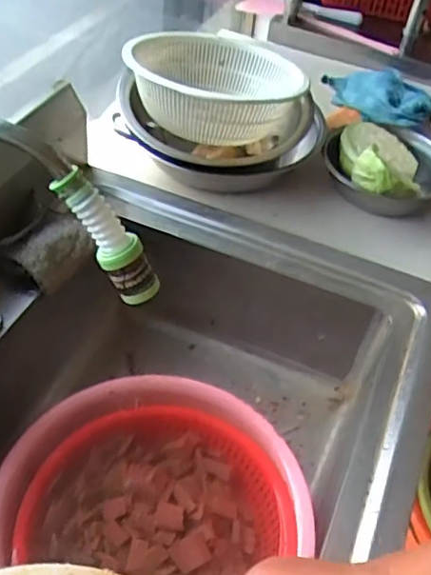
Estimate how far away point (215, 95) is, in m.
0.86
